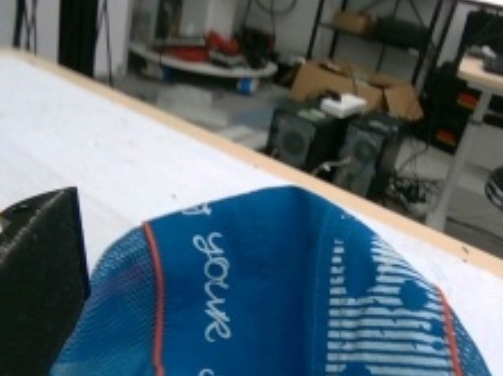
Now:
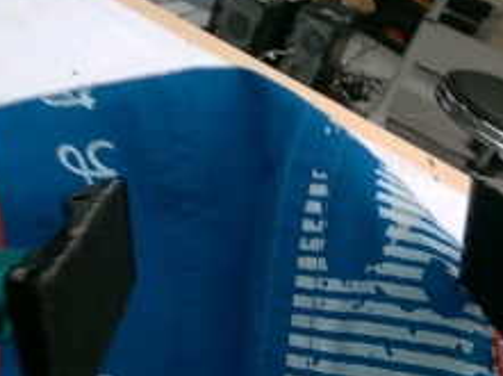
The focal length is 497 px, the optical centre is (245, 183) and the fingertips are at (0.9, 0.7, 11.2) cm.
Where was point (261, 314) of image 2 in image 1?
[312, 323]
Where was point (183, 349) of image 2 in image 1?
[268, 360]
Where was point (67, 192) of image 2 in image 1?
[198, 263]
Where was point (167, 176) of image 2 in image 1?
[252, 252]
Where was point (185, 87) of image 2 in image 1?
[261, 199]
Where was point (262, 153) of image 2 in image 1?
[306, 233]
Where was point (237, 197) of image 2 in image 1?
[295, 259]
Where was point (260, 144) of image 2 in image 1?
[305, 228]
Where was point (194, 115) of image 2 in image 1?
[267, 214]
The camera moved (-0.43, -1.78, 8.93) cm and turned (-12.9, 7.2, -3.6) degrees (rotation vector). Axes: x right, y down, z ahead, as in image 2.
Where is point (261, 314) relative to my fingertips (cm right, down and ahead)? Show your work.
Same point in image 1: (312, 323)
Lens distortion: small
Corrected for the turn = (312, 323) rotated by (12.9, -7.2, 3.6) degrees = (243, 209)
Disparity in y = 209 - 314 = -105 px
Pixels from centre = 209 - 183 = 26 px
Depth = (focal length * move down - pixels from centre * move ahead) / disparity = (497 * (-1.78) - 26 * 8.93) / (-105) = (-884.66 - 232.18) / (-105) = -1116.84 / (-105) = 10.6 cm
Right of the camera = (x - centre x) * depth / focal length = (261 - 245) * 10.6 / 497 = 0.3 cm
Down from the camera = (y - centre y) * depth / focal length = (314 - 183) * 10.6 / 497 = 2.8 cm
Offset = (right, down, depth) - fingertips = (0.3, 2.8, 10.6) - (0.9, 0.7, 11.2) = (-0.6, 2.1, -0.6) cm
Is that point where the fingertips would close? no
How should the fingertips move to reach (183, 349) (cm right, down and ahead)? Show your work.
Same point in image 1: (268, 360)
Lens distortion: small
Corrected for the turn = (268, 360) rotated by (12.9, -7.2, 3.6) degrees = (198, 241)
Disparity in y = 241 - 349 = -108 px
Pixels from centre = 241 - 183 = 58 px
Depth = (focal length * move down - pixels from centre * move ahead) / disparity = (497 * (-1.78) - 58 * 8.93) / (-108) = (-884.66 - 517.94) / (-108) = -1402.6 / (-108) = 13.0 cm
Right of the camera = (x - centre x) * depth / focal length = (183 - 245) * 13.0 / 497 = -1.6 cm
Down from the camera = (y - centre y) * depth / focal length = (349 - 183) * 13.0 / 497 = 4.3 cm
Offset = (right, down, depth) - fingertips = (-1.6, 4.3, 13.0) - (0.9, 0.7, 11.2) = (-2.5, 3.6, 1.8) cm
Is that point where the fingertips would close? no
